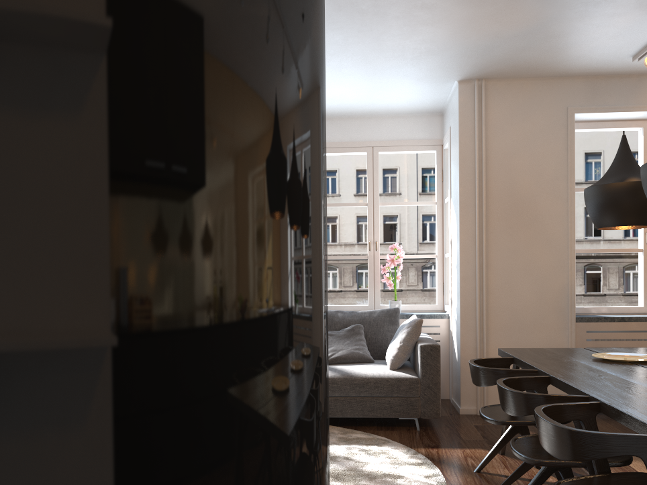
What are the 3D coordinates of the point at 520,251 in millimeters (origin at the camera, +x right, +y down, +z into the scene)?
(1640, 80, 4941)

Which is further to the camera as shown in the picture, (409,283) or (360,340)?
(409,283)

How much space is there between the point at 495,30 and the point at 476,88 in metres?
0.96

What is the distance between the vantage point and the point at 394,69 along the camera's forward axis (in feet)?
15.7

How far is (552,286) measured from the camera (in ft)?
16.1

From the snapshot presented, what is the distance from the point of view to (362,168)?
6107 centimetres

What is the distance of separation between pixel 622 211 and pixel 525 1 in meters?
1.41

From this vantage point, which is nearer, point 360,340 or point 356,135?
point 360,340

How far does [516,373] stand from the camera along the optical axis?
9.82 ft

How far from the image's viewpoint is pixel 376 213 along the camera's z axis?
19.7 feet

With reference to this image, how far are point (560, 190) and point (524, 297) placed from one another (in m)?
0.93

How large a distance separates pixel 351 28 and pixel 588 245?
4955 cm

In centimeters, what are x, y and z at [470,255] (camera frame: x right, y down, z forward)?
(123, 11, 497)

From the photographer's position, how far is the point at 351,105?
573cm

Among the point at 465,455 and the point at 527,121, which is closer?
the point at 465,455

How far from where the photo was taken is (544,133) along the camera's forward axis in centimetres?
499

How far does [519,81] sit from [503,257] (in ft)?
4.81

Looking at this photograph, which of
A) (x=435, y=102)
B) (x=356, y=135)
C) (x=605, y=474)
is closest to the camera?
(x=605, y=474)

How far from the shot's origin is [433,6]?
146 inches

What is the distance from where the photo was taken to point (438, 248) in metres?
5.93

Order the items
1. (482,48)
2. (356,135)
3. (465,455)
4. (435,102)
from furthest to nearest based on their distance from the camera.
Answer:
(356,135)
(435,102)
(482,48)
(465,455)

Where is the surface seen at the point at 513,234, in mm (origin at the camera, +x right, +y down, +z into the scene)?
(1580, -65, 4957)

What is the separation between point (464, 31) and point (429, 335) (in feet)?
8.95
